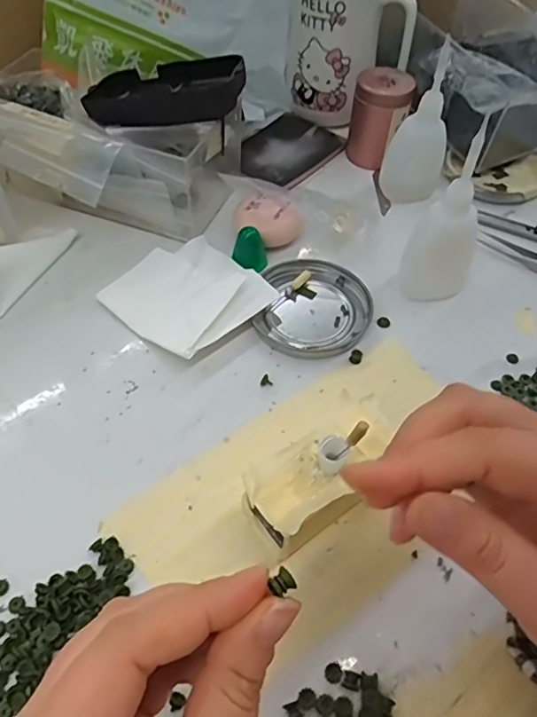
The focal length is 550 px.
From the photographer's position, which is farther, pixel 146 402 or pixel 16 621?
pixel 146 402

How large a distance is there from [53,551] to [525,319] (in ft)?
1.032

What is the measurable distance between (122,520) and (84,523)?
19mm

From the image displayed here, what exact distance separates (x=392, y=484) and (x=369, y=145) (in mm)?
356

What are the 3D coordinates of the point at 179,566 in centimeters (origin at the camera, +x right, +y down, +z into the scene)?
(-4.3, 10.0, 26.4)

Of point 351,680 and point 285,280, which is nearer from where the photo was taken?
point 351,680

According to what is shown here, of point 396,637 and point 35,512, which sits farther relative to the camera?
point 35,512

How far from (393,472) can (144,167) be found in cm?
28.0

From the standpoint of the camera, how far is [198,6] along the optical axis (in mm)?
471

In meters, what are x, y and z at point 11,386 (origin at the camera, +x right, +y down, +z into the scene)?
(-0.151, 0.016, 0.322)

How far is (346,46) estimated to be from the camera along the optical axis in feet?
1.441

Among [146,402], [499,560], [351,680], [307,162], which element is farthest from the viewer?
[307,162]

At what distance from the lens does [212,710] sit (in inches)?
5.70

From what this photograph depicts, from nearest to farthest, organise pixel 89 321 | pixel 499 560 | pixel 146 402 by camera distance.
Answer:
pixel 499 560
pixel 146 402
pixel 89 321

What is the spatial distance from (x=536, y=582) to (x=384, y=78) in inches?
15.01

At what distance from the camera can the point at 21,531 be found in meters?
0.271

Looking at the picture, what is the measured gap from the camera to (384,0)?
0.427 meters

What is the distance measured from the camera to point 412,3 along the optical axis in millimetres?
422

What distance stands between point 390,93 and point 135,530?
1.166 ft

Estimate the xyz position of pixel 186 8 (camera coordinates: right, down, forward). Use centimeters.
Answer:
(-7.0, -29.9, 46.8)

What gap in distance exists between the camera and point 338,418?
27.8cm

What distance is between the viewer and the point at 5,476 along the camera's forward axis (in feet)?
0.948

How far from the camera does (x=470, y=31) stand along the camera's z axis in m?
0.549
